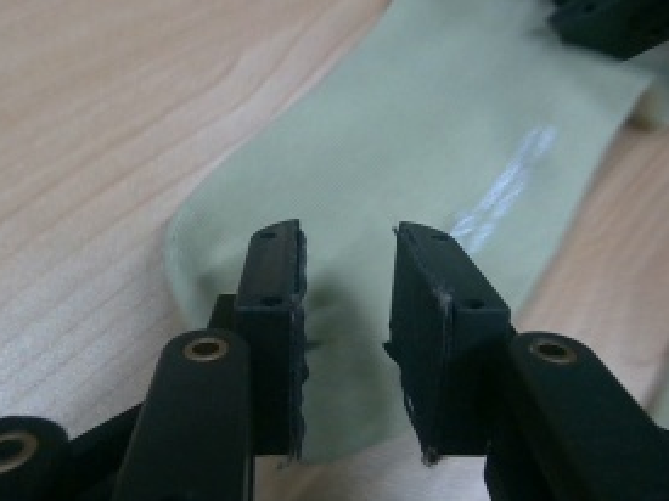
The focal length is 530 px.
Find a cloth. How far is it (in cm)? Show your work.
Location: (448, 134)
Edges: (304, 99), (521, 302)
Apparent size = sqrt((521 - 304)^2 + (302 - 99)^2) = 297 px
Real size: about 7.5 cm
Depth = focal length * real size / apparent size = 530 * 7.5 / 297 = 13.4 cm
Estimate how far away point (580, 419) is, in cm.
5.8
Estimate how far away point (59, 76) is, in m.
0.14
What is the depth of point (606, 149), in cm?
15.3
